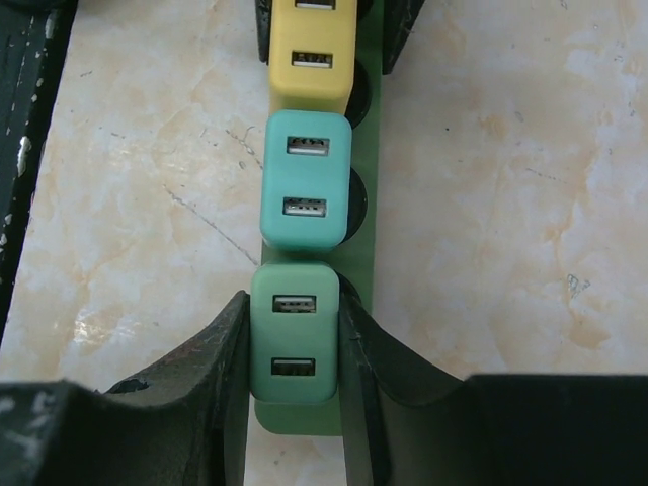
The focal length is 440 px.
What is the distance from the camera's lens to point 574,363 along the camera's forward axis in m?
0.219

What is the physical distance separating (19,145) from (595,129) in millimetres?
279

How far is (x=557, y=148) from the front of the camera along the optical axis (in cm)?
21.9

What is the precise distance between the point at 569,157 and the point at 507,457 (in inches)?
8.63

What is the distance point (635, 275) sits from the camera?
221 millimetres

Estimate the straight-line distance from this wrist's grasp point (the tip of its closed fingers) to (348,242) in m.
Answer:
0.037

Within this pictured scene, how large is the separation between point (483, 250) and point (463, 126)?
0.062 metres

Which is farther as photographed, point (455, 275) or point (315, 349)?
point (455, 275)

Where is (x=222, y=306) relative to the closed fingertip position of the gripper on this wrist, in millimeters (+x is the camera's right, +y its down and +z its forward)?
(-40, 9, 59)

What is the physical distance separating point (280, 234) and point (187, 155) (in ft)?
0.346

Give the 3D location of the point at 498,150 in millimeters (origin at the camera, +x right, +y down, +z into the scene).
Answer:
(85, -45, 217)

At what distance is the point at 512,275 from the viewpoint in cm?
21.7

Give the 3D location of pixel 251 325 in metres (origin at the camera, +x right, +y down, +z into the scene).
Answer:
(-0.020, 0.023, 0.122)

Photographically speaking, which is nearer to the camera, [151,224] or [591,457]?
[591,457]

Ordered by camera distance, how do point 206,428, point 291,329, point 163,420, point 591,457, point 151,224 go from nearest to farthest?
point 591,457
point 163,420
point 206,428
point 291,329
point 151,224

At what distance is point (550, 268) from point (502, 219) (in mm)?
34

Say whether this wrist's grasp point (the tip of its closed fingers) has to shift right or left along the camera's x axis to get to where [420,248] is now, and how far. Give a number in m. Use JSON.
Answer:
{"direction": "right", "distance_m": 0.055}

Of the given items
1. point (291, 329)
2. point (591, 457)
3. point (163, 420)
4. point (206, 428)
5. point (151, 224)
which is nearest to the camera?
point (591, 457)

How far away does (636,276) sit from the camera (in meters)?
0.221

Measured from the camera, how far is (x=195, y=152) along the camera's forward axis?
207 millimetres

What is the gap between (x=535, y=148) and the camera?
218 mm

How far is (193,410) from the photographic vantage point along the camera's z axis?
6.8cm

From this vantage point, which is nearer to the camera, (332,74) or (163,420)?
(163,420)

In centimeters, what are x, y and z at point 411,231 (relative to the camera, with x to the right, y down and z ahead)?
(4.2, -0.6, 21.4)

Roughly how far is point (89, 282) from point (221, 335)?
0.131 meters

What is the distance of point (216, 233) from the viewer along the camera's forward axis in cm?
20.8

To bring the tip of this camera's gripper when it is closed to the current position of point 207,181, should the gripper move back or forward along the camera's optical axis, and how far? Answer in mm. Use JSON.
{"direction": "forward", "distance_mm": 59}
